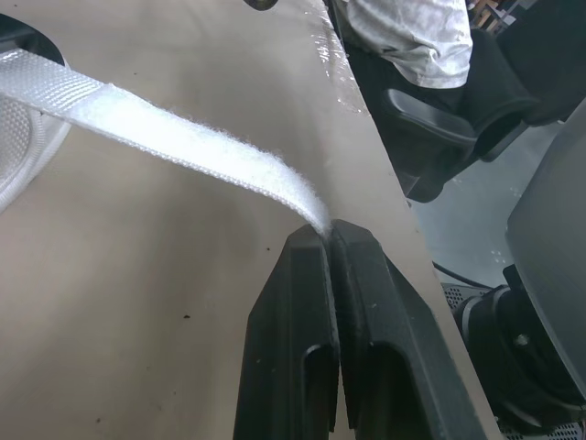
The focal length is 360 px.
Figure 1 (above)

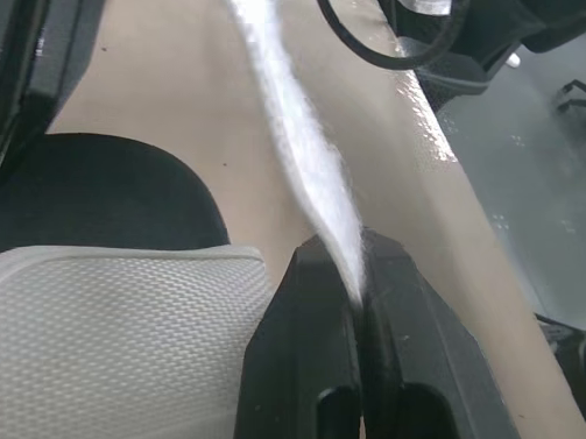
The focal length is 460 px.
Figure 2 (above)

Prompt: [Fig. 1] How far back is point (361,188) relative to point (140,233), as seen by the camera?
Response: 7.8cm

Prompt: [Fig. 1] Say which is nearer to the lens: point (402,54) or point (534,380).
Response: point (534,380)

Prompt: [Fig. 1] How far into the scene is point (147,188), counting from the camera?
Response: 15.2cm

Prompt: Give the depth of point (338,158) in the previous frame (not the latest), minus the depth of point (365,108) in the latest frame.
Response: -5.1cm

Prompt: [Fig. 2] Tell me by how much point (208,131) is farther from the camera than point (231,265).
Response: 9.4cm

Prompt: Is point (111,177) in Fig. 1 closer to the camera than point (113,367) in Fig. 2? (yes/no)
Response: no

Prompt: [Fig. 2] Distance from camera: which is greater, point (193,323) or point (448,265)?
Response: point (448,265)

